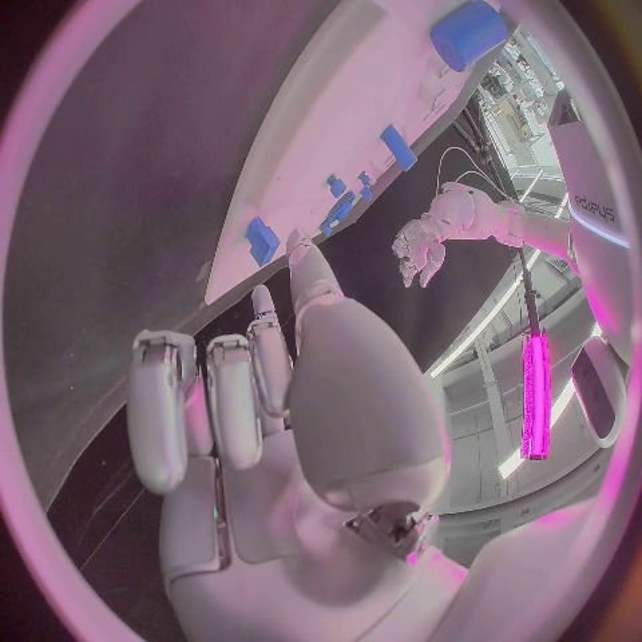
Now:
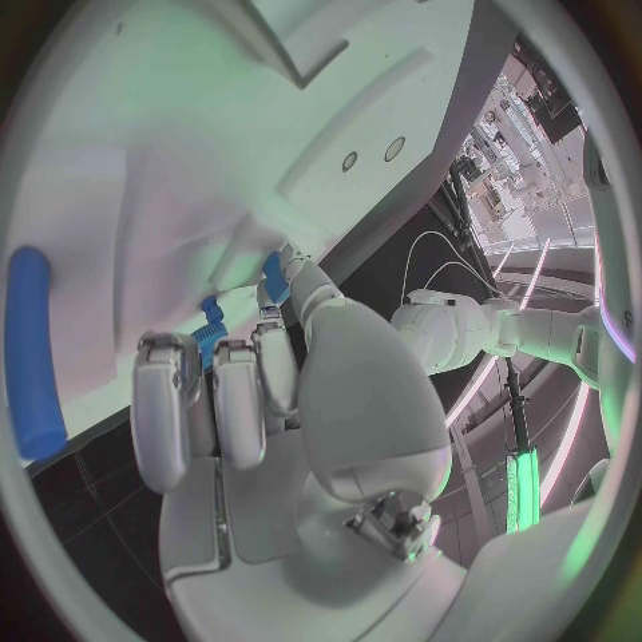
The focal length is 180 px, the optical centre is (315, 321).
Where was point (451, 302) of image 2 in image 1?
[470, 192]
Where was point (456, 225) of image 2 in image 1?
[477, 141]
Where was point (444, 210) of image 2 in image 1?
[467, 128]
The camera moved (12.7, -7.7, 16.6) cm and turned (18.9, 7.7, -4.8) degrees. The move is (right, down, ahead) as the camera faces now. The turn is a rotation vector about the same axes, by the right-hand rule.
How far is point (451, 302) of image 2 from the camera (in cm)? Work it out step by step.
In image 1: (470, 192)
Lens distortion: too large to triangulate
Depth ≈ 22.1 cm
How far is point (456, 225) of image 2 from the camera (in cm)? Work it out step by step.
In image 1: (477, 141)
Lens distortion: too large to triangulate
Depth ≈ 52.2 cm
